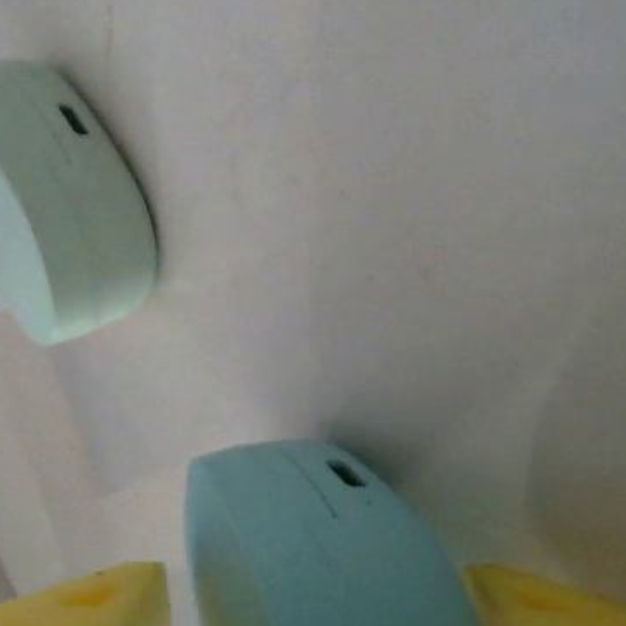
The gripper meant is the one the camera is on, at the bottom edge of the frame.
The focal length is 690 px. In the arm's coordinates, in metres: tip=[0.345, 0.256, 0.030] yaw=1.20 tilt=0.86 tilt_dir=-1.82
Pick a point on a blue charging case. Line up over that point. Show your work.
Blue charging case: pixel (336, 614)
Spot straight below the gripper: (315, 597)
Error right in the picture ≈ 0.014 m
Error up in the picture ≈ 0.019 m (measured parallel to the ground, though from here the point appears below the landing spot)
Picture right, in the arm's axes = (cos(yaw), sin(yaw)) = (cos(1.20), sin(1.20)) = (0.362, 0.932)
Picture up, in the arm's axes = (-sin(yaw), cos(yaw)) = (-0.932, 0.362)
Move = error right * picture right + error up * picture up = 0.014 * (0.362, 0.932) + 0.019 * (-0.932, 0.362) = (-0.013, 0.020) m
Target = tip + move = (0.345, 0.256) + (-0.013, 0.020) = (0.332, 0.276) m
Length of the move = sqrt((-0.013)^2 + 0.020^2) = 0.024 m
Lined up to begin with (within 0.02 m)? 0.024 >= 0.02, so no
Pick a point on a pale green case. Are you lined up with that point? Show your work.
Pale green case: pixel (40, 195)
Spot straight below the gripper: (315, 597)
Error right in the picture ≈ -0.070 m
Error up in the picture ≈ 0.039 m
Picture right, in the arm's axes = (cos(yaw), sin(yaw)) = (cos(1.20), sin(1.20)) = (0.362, 0.932)
Picture up, in the arm's axes = (-sin(yaw), cos(yaw)) = (-0.932, 0.362)
Move = error right * picture right + error up * picture up = -0.070 * (0.362, 0.932) + 0.039 * (-0.932, 0.362) = (-0.062, -0.051) m
Target = tip + move = (0.345, 0.256) + (-0.062, -0.051) = (0.283, 0.205) m
Length of the move = sqrt((-0.062)^2 + (-0.051)^2) = 0.080 m
Lined up (within 0.02 m)? 0.080 >= 0.02, so no
